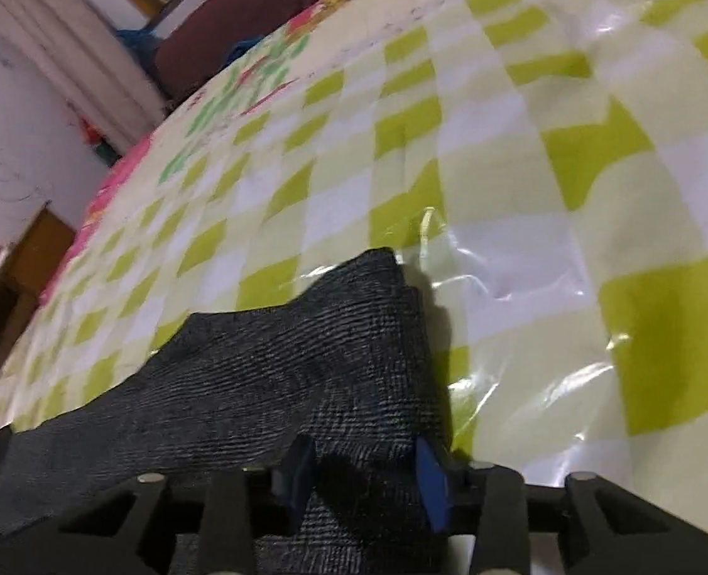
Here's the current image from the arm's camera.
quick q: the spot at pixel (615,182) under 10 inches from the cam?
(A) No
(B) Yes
(B)
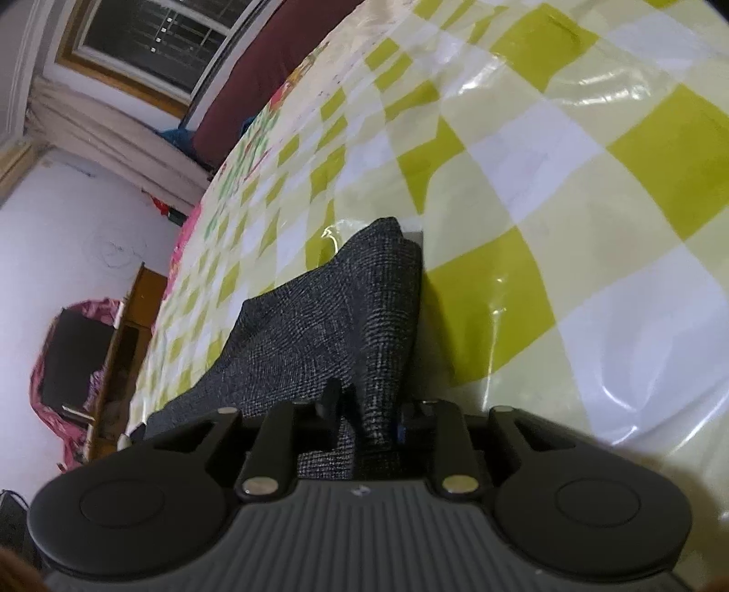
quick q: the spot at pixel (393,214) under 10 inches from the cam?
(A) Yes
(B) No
(A)
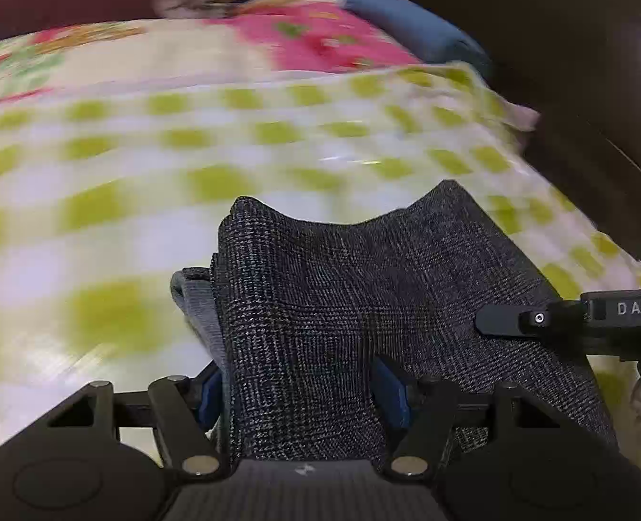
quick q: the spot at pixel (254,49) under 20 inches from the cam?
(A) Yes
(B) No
(B)
